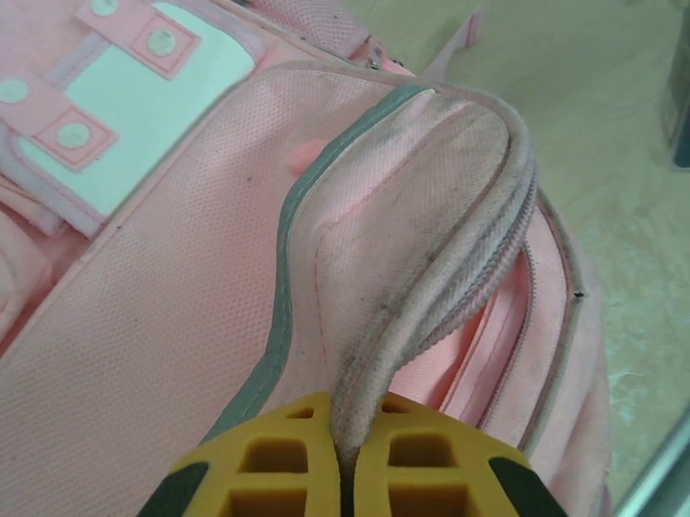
Is pixel <236, 340> less than 40 centimetres out from the lens?
yes
Is pixel <26, 65> less than 40 centimetres out from the lens?
yes
Is pixel <253, 234> less than 30 centimetres out from the lens?
yes
